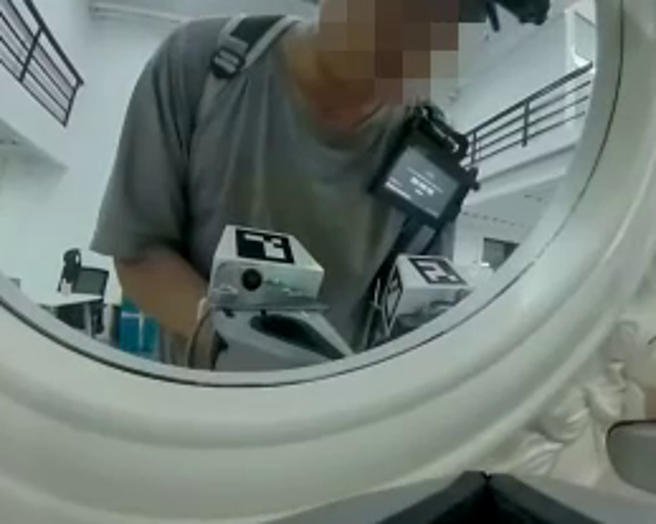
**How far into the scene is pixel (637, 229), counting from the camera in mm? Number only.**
167

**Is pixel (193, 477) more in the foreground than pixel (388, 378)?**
Yes.

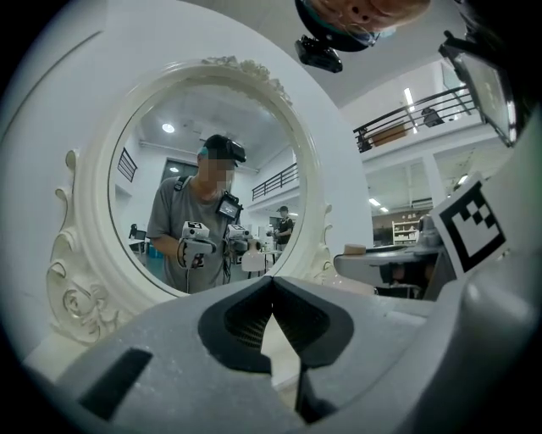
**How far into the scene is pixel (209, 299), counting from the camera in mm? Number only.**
66

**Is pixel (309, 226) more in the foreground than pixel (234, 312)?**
No.

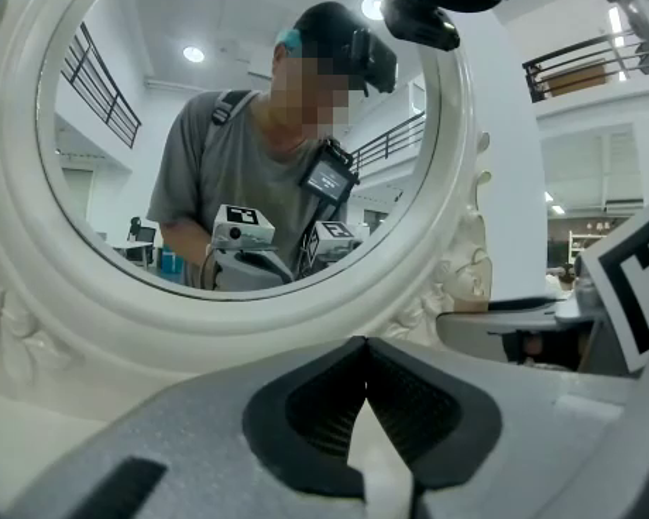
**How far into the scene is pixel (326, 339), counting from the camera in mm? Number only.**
153

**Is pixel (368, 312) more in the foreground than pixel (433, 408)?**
No.

